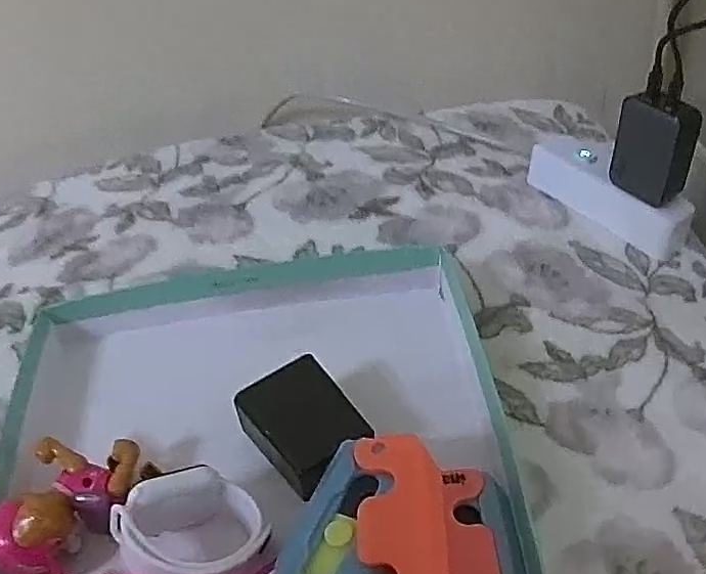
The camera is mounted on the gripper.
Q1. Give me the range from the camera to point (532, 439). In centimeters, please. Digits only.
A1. 28.3

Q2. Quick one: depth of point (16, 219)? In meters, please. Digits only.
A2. 0.485

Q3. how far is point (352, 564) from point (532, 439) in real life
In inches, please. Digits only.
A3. 4.7

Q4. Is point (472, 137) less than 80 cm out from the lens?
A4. yep

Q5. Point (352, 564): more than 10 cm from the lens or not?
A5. yep

